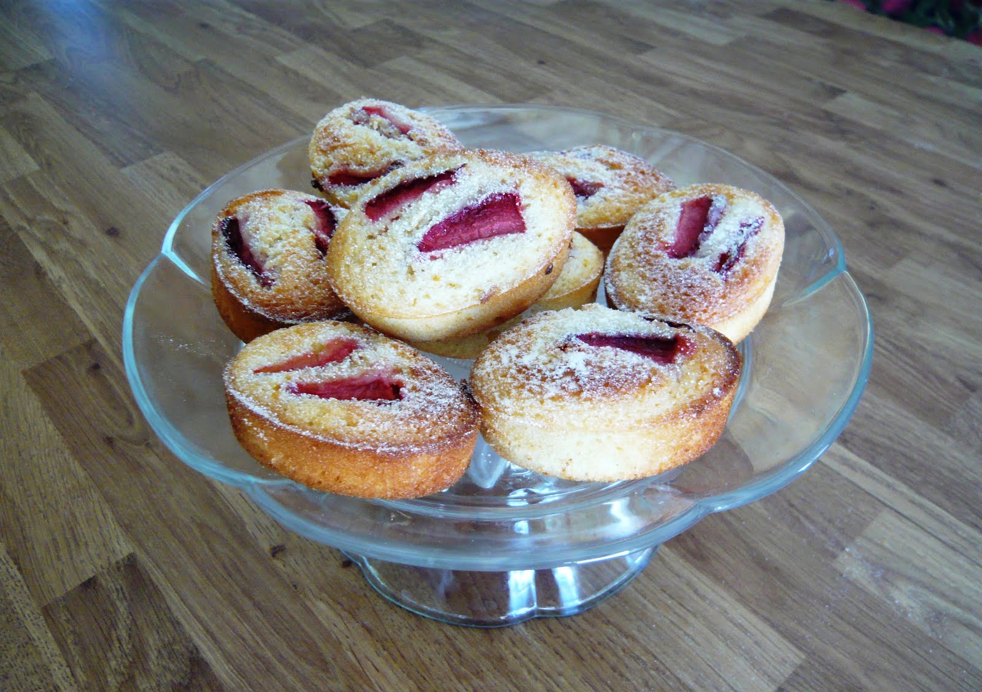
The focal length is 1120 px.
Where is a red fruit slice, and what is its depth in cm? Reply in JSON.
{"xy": [642, 345], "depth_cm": 35.8}
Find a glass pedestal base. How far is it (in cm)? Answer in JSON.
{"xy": [501, 590], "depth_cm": 38.3}
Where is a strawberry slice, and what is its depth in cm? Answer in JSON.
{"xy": [353, 388], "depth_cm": 35.0}
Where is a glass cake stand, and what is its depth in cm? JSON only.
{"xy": [500, 500], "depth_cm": 35.8}
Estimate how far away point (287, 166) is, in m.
0.475
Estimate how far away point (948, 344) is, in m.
0.473
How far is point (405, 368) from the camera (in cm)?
35.7
